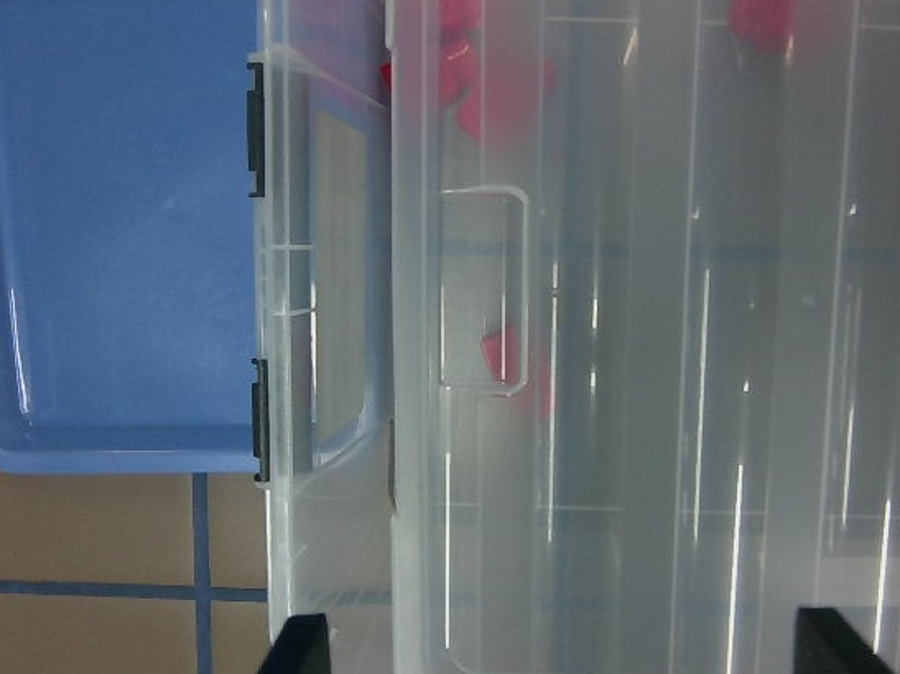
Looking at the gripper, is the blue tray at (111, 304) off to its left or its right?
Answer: left
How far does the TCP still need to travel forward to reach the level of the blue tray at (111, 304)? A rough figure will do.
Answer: 33 centimeters
